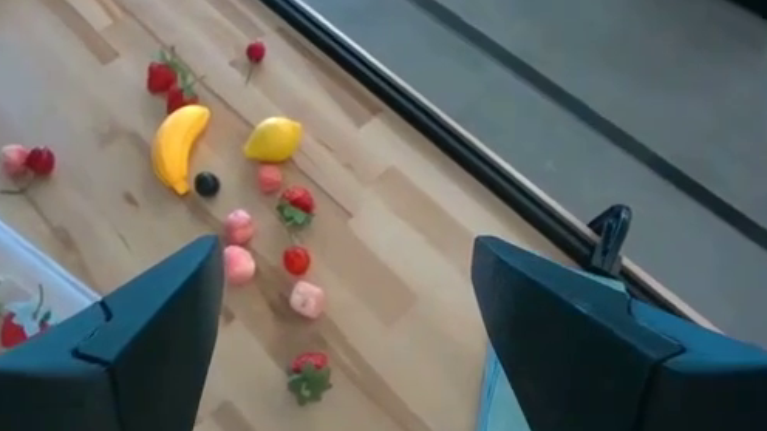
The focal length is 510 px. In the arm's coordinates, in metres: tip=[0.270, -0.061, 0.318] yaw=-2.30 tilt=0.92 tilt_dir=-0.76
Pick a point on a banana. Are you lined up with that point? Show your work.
Banana: at (178, 147)
Going straight down, the gripper lands at: (308, 421)
Offset right in the image ≈ -0.129 m
Offset up in the image ≈ 0.232 m
Image right, in the arm's axes = (cos(yaw), sin(yaw)) = (cos(-2.30), sin(-2.30)) = (-0.666, -0.746)
Image up, in the arm's axes = (-sin(yaw), cos(yaw)) = (0.746, -0.666)
Move = offset right × image right + offset up × image up = -0.129 × (-0.666, -0.746) + 0.232 × (0.746, -0.666) = (0.259, -0.058) m
Goal = tip + move = (0.270, -0.061) + (0.259, -0.058) = (0.529, -0.119) m
Distance to move = √(0.259² + (-0.058)²) = 0.265 m
Lined up (within 0.02 m)? 0.265 ≥ 0.02, so no
